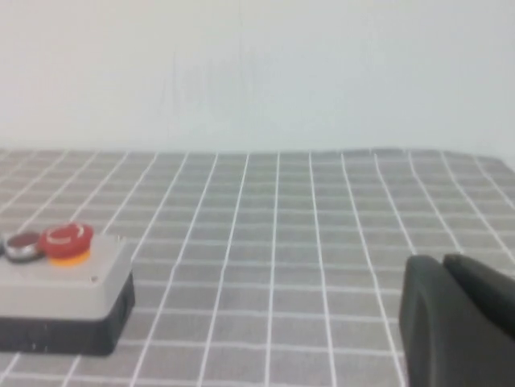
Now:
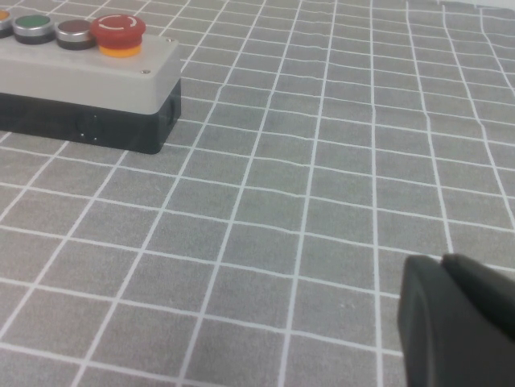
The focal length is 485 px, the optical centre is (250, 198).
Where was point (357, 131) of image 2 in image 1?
[310, 296]
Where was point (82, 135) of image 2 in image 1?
[33, 345]
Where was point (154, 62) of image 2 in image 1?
[103, 267]
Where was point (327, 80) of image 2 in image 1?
[277, 243]
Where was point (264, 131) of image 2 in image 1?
[219, 311]
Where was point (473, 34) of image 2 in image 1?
[406, 177]
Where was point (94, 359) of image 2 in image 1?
out of view
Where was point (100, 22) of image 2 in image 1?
[49, 236]
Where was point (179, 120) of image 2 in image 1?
[133, 310]
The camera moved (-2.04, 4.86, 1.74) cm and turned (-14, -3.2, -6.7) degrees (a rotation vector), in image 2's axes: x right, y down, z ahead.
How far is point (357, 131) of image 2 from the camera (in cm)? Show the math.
Same point in image 1: (310, 296)
Lens distortion: small
Corrected for the turn = (310, 296) rotated by (14, 3.2, 6.7) degrees = (331, 185)
Parallax in y = 185 - 131 = 54 px
Pixels from centre = 185 - 198 = -13 px
Depth = (focal length × move down - pixels from centre × move ahead) / parallax = (485 × 4.86 - (-13) × 1.74) / 54 = (2357.1 - (-22.62)) / 54 = 2379.72 / 54 = 44.1 cm
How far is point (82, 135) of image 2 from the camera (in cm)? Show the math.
Same point in image 1: (33, 345)
Lens distortion: small
Corrected for the turn = (33, 345) rotated by (14, 3.2, 6.7) degrees = (64, 198)
Parallax in y = 198 - 135 = 63 px
Pixels from centre = 198 - 198 = 0 px
Depth = (focal length × move down - pixels from centre × move ahead) / parallax = (485 × 4.86 - 0 × 1.74) / 63 = (2357.1 - 0) / 63 = 2357.1 / 63 = 37.4 cm
